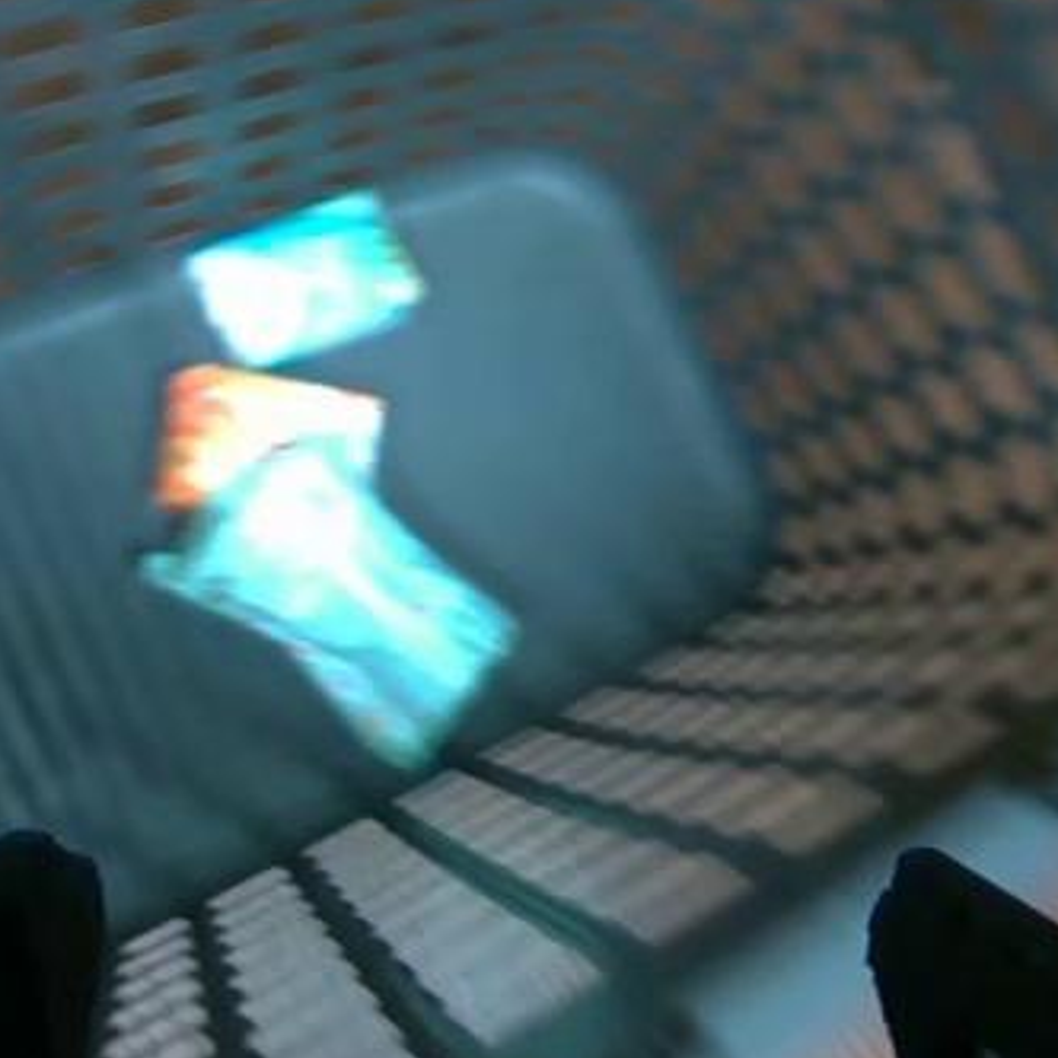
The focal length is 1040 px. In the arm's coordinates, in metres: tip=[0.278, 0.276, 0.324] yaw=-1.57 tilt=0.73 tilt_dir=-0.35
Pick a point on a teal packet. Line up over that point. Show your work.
Teal packet: pixel (301, 559)
Where the gripper would land: (232, 791)
Gap right in the image ≈ 0.017 m
Gap up in the image ≈ 0.083 m
Image right, in the arm's axes = (cos(yaw), sin(yaw)) = (cos(-1.57), sin(-1.57)) = (0.001, -1.000)
Image up, in the arm's axes = (-sin(yaw), cos(yaw)) = (1.000, 0.001)
Move = gap right × image right + gap up × image up = 0.017 × (0.001, -1.000) + 0.083 × (1.000, 0.001) = (0.083, -0.017) m
Target = tip + move = (0.278, 0.276) + (0.083, -0.017) = (0.361, 0.259) m
Length of the move = √(0.083² + (-0.017)²) = 0.085 m
Lined up to begin with (within 0.02 m)? 0.085 ≥ 0.02, so no
